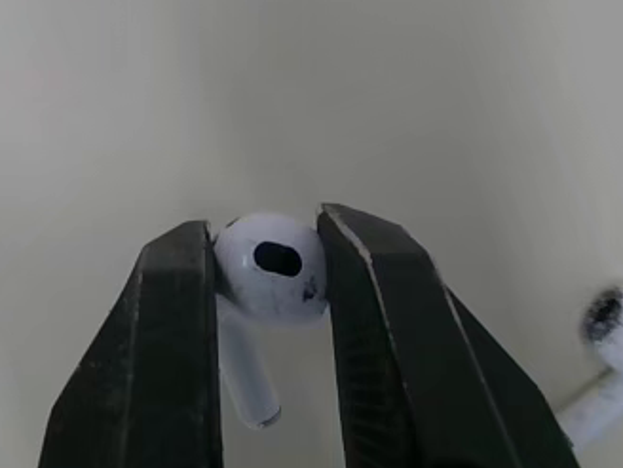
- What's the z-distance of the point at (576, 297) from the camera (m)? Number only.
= 0.130
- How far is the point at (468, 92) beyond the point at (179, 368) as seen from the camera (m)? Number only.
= 0.049
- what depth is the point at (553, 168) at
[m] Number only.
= 0.124
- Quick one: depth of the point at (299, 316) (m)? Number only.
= 0.098
